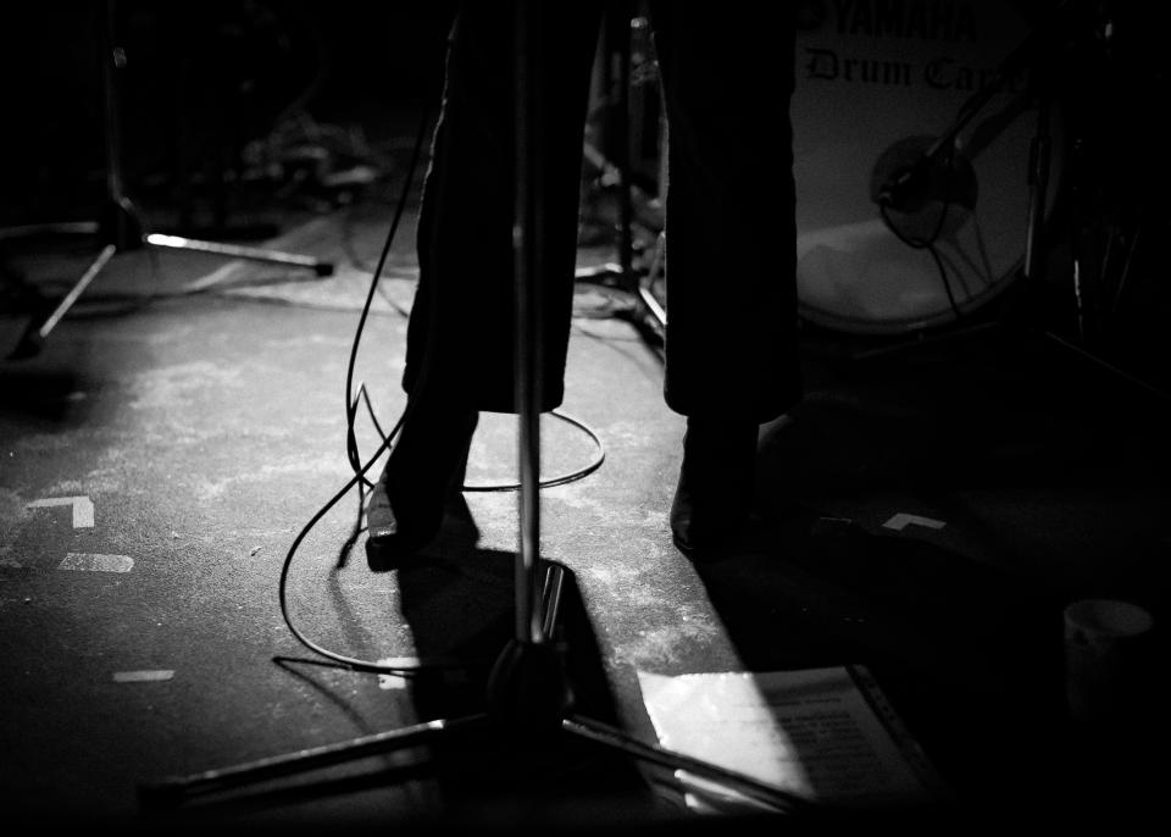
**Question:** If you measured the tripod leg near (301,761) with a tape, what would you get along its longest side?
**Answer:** It comes to about 0.33 m.

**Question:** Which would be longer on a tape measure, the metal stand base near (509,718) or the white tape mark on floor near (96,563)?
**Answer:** The metal stand base comes out bigger.

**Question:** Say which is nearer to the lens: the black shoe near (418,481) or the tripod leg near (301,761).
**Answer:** The tripod leg is the nearer one.

